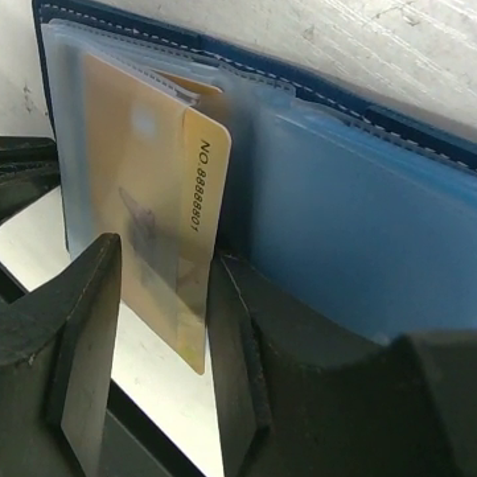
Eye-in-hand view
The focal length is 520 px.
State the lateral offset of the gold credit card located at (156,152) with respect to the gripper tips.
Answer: 1 millimeter to the left
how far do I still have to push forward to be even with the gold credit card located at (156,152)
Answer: 6 millimeters
